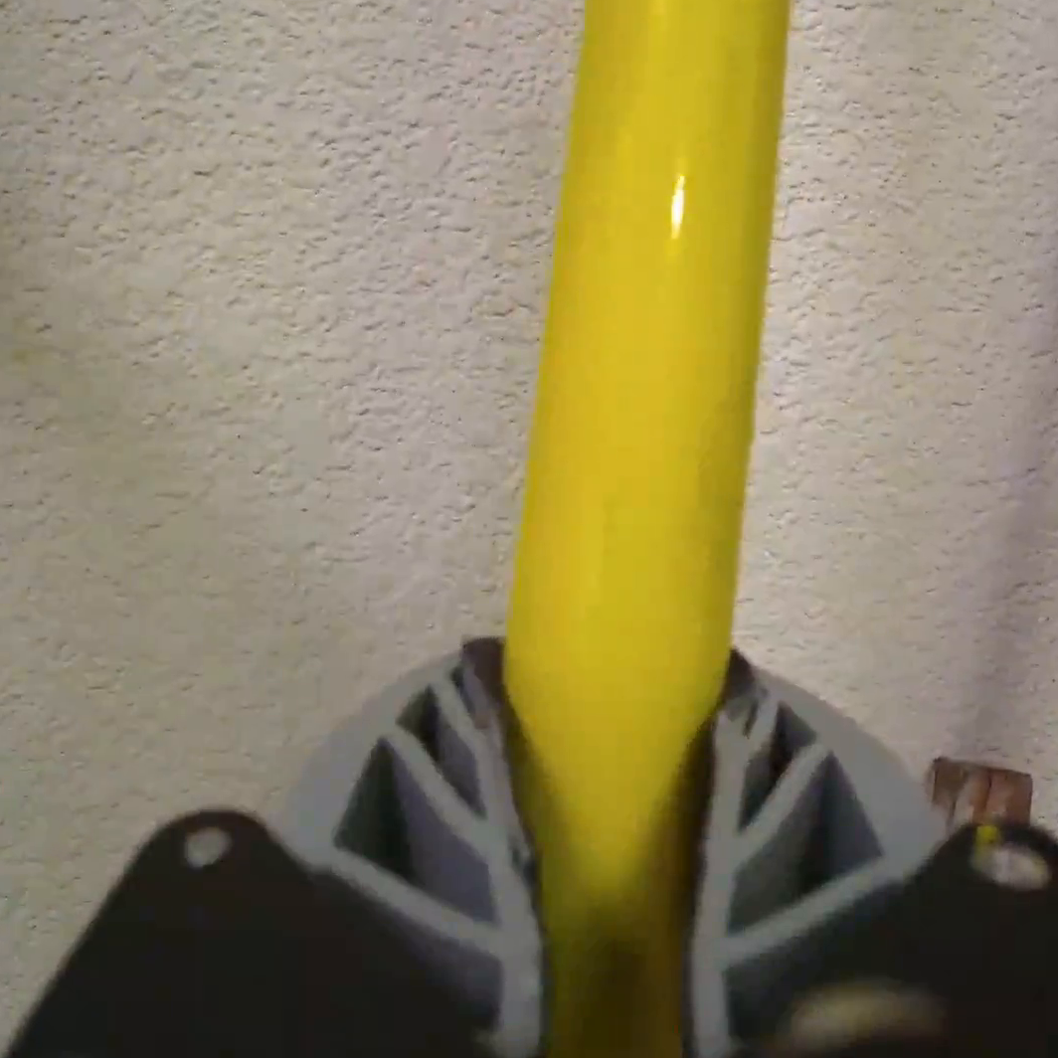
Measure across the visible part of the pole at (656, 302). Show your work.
True size ≈ 2.5 cm
Endpoints: (548, 291), (764, 314)
Apparent size = sqrt((764 - 548)^2 + (314 - 291)^2) = 217 px
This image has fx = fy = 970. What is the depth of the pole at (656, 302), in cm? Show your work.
Depth = focal length * true size / apparent size = 970 * 2.5 / 217 = 11.2 cm
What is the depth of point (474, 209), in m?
0.200
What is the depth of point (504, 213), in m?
0.201
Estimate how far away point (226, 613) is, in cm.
19.4
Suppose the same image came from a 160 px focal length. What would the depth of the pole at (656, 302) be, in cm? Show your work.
Depth = focal length * true size / apparent size = 160 * 2.5 / 217 = 1.8 cm
